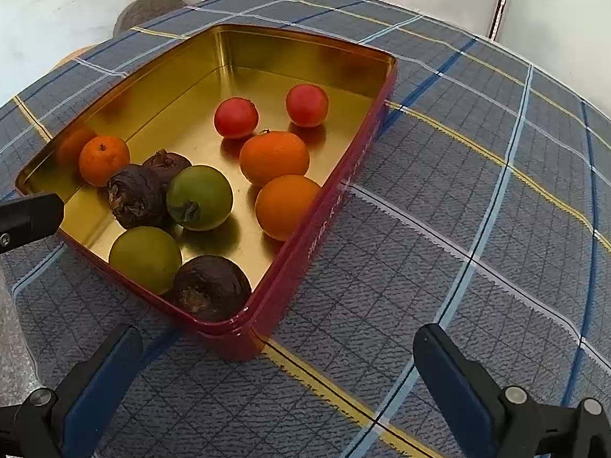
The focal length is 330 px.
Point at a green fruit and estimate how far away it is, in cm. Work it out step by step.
Position in the image: (200, 197)
Endpoints: (166, 198), (232, 198)
Size in the image = 232 - 166 = 66 px
Physical size: about 3.5 cm
Depth = focal length * physical size / size in the image = 330 * 3.5 / 66 = 17.5 cm
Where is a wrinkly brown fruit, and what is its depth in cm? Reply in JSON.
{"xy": [135, 190], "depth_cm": 16.1}
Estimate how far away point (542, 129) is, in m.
0.248
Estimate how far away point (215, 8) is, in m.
0.440
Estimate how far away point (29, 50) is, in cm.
97.5
